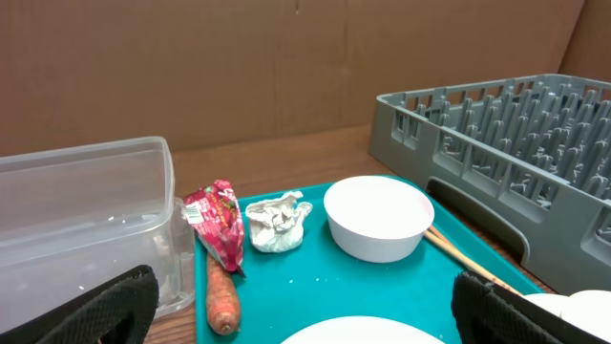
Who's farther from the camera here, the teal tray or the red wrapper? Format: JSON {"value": "red wrapper"}
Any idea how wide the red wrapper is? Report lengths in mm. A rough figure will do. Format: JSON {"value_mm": 47}
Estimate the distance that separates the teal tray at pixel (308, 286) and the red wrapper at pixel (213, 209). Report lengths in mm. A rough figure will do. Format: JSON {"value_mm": 144}
